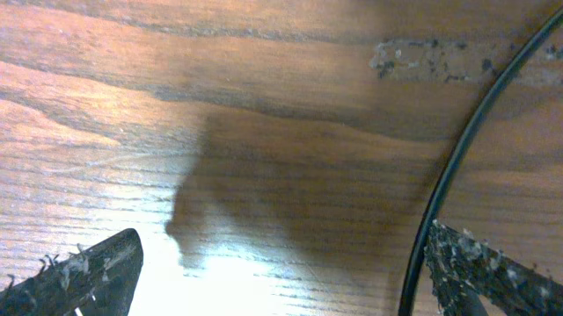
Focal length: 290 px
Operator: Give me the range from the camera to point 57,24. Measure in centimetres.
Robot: Somewhere near 11.3 centimetres.
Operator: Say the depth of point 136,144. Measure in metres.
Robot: It's about 0.113 metres away.
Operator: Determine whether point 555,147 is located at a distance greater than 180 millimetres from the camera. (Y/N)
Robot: N
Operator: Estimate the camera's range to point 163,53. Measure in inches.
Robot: Its depth is about 4.4 inches.
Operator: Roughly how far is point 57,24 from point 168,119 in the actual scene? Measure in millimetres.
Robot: Close to 59 millimetres.
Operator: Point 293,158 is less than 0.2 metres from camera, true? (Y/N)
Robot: Y
